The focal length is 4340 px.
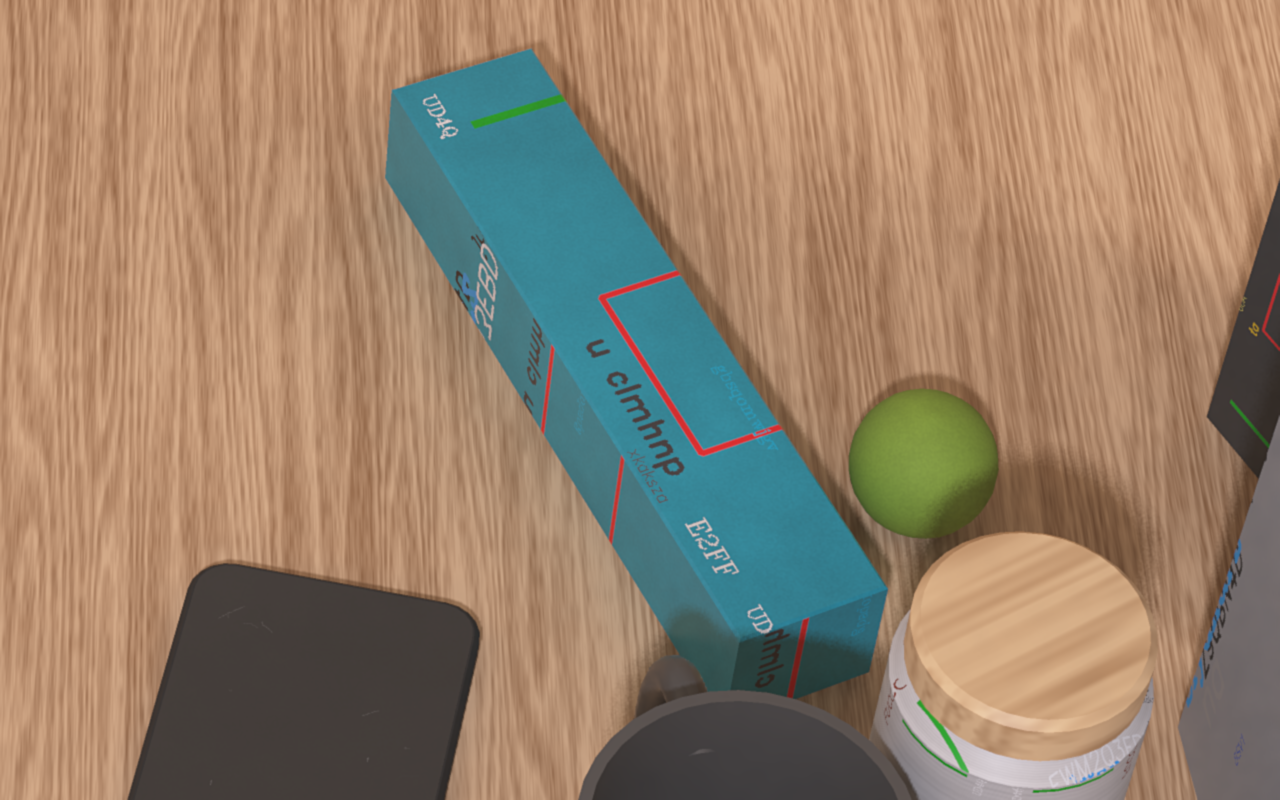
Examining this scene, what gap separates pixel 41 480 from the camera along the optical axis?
114.5cm

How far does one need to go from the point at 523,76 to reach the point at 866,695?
205 millimetres

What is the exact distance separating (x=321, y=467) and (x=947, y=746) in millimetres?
250

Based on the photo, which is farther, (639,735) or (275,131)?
(275,131)

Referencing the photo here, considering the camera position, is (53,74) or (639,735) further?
(53,74)

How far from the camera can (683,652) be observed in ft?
3.687

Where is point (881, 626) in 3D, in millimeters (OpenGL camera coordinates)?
(63, -59, -1140)

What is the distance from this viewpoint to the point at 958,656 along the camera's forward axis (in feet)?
3.157

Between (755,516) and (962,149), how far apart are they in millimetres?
186

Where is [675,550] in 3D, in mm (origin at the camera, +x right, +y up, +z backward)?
(9, -38, -1107)

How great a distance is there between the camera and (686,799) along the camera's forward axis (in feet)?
3.298

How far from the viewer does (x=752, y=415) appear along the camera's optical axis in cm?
113.3

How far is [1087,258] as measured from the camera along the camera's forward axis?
4.040ft

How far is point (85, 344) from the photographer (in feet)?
3.858

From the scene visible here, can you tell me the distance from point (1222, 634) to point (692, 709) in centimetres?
17.2

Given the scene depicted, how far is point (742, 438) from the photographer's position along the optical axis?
1.128m

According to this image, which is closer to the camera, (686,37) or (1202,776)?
(1202,776)
